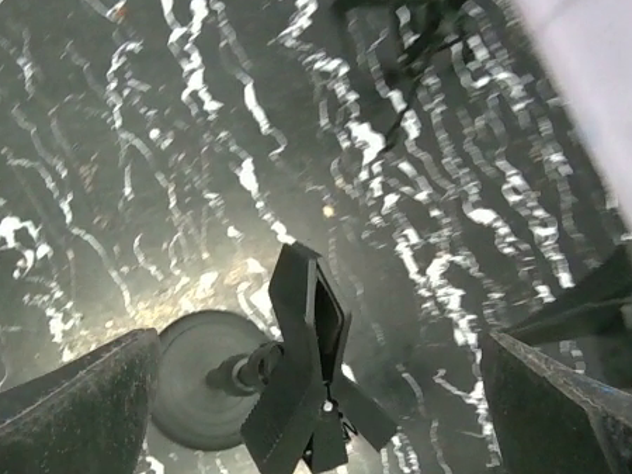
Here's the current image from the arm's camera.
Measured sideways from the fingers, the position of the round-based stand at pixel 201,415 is 10 centimetres left.
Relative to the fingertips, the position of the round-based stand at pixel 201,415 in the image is lower.
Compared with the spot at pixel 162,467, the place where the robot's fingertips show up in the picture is higher.
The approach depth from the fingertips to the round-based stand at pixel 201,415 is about 11 centimetres.
